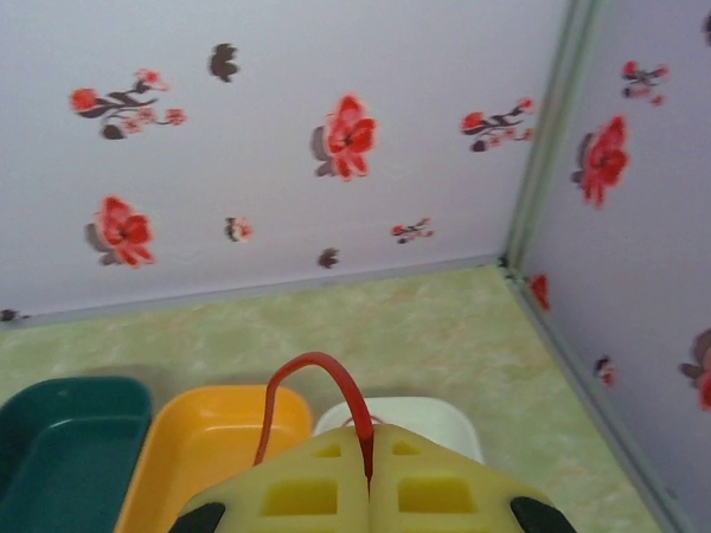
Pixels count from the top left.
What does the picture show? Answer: A yellow two-fingered gripper pinches a red, wire-like strand in front of teal, orange and white trays on a green mottled surface, enclosed by pale panels with red flowers.
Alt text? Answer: A yellow gripper holds a bent red strand near three colored trays, with floral panels behind.
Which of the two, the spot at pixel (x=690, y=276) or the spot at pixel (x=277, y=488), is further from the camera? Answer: spot at pixel (x=690, y=276)
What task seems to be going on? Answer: Picking up or placing a red wire-like strand
